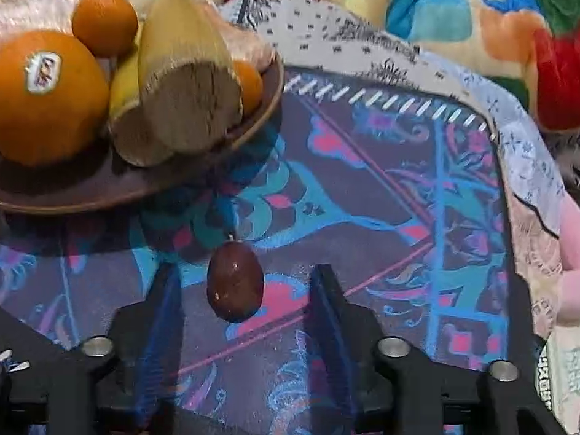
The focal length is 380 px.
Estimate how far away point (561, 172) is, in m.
0.38
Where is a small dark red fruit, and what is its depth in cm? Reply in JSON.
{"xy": [235, 281], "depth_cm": 12.7}
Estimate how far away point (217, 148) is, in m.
0.15
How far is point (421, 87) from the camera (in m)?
0.21
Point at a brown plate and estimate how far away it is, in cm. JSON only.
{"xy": [81, 188], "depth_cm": 15.9}
